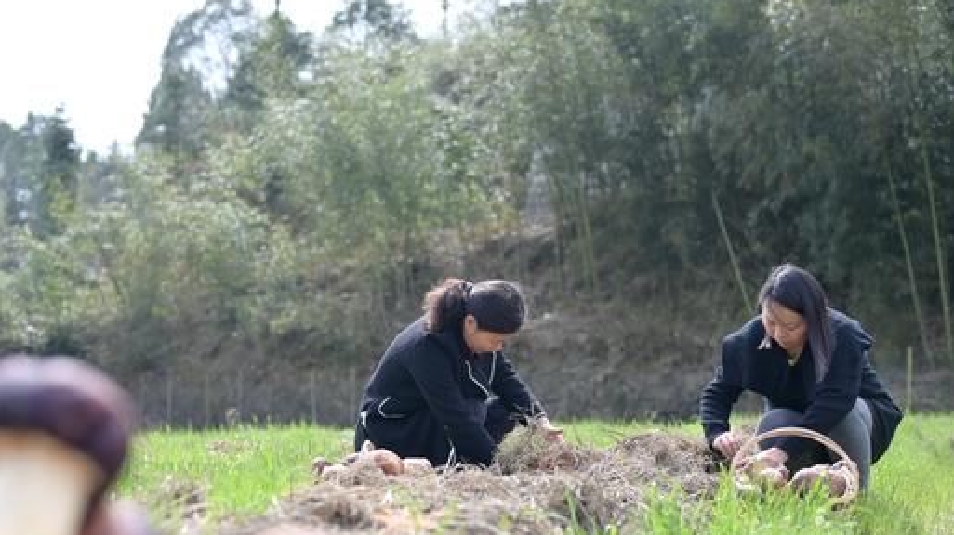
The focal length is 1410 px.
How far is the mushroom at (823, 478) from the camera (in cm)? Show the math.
Edges: (789, 480), (848, 485)
True size ≈ 23.2 cm
Size in pixels = √((848 - 789)² + (485 - 480)²) = 59 px
Distance from the camera = focal length · true size / size in pixels = 1410 · 23.2 / 59 = 554.4 cm
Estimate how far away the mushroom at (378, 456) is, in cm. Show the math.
Edges: (346, 456), (404, 471)
True size ≈ 22.4 cm
Size in pixels = √((404 - 346)² + (471 - 456)²) = 60 px
Distance from the camera = focal length · true size / size in pixels = 1410 · 22.4 / 60 = 526.4 cm
